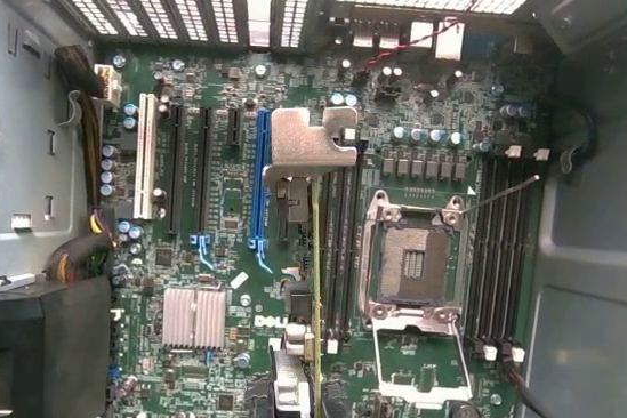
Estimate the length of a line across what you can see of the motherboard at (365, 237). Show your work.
Actual span ≈ 30.4 cm
Endpoints: (116, 229), (533, 243)
Apparent span = √((533 - 116)² + (243 - 229)²) = 417 px
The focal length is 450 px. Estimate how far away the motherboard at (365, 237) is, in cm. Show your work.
Distance = focal length · actual span / apparent span = 450 · 30.4 / 417 = 32.8 cm
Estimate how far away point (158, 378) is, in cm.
33.5
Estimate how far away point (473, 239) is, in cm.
33.0
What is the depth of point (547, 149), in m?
0.33
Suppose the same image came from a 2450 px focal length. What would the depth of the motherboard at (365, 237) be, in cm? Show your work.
Distance = focal length · actual span / apparent span = 2450 · 30.4 / 417 = 178.6 cm
